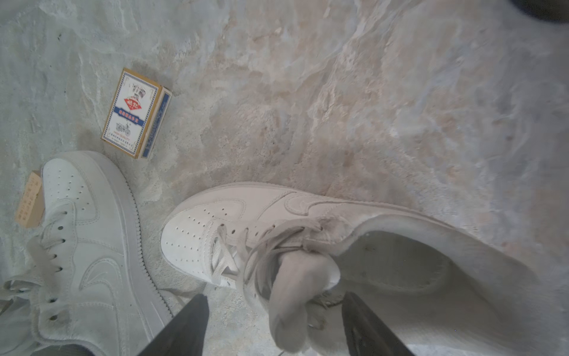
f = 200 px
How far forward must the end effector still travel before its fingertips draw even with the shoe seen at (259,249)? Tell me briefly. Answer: Around 2.7 cm to go.
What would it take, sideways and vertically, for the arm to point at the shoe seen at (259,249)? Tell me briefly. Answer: 1.0 cm to the left and 0.4 cm up.
